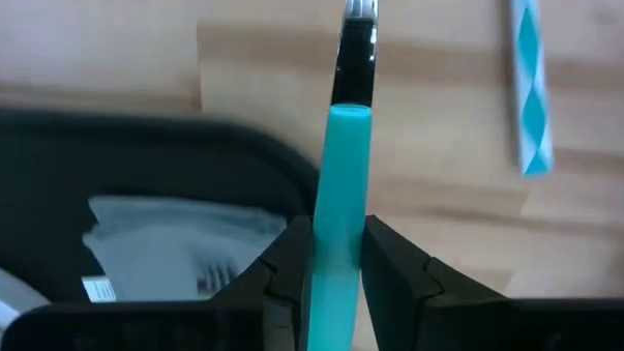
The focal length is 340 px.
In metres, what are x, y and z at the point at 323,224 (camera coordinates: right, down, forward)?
(0.003, 0.013, 0.092)

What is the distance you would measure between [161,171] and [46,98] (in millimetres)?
68

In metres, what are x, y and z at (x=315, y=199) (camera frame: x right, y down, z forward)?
(0.002, 0.013, 0.181)

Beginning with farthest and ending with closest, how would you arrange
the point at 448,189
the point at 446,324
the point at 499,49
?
the point at 448,189
the point at 499,49
the point at 446,324

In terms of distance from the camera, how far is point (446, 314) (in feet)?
0.17

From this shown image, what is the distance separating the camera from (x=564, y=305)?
0.04 metres

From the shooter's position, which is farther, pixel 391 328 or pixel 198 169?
pixel 198 169

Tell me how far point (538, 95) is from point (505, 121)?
0.84 inches

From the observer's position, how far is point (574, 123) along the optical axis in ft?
0.58

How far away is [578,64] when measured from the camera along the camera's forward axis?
16.3 centimetres

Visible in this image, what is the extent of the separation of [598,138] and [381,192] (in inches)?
4.72

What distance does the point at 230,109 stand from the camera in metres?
0.18

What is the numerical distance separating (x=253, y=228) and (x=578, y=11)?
0.639 feet

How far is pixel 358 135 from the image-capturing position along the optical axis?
0.09m

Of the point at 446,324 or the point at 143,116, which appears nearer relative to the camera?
the point at 446,324

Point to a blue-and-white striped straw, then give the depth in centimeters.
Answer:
(529, 90), 16.0 centimeters

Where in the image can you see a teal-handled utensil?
(336, 199)

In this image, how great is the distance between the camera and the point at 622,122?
0.18 metres

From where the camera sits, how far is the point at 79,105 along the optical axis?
17.7 centimetres
